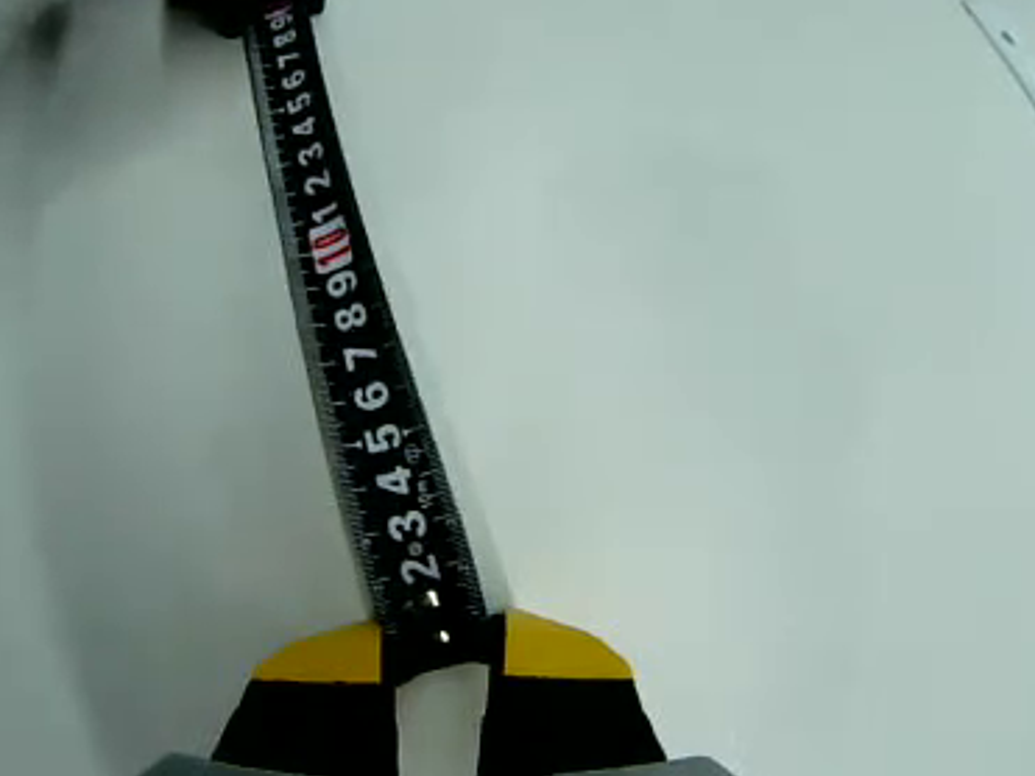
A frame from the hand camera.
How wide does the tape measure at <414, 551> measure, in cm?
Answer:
2.0 cm.
